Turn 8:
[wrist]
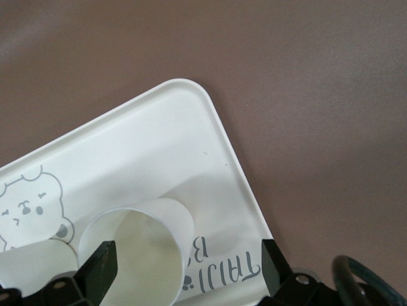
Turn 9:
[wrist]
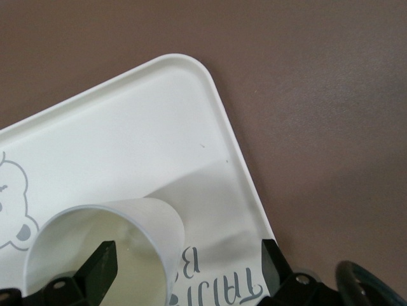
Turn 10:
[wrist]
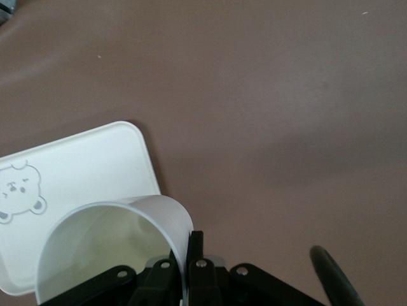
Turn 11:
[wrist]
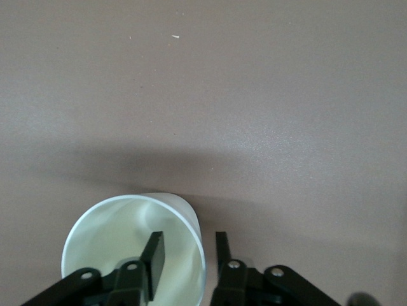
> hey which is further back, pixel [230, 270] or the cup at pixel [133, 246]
The cup at pixel [133, 246], I'd say.
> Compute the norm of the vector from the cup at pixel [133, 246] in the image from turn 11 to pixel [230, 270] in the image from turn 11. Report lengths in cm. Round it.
Looks like 10 cm.
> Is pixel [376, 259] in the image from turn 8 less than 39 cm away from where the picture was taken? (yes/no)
Yes.
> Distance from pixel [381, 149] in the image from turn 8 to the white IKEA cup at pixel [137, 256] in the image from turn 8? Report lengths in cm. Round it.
23 cm
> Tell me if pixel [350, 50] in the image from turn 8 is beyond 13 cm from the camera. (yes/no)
Yes.
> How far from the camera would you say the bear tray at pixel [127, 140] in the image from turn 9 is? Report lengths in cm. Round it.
Estimated at 20 cm.
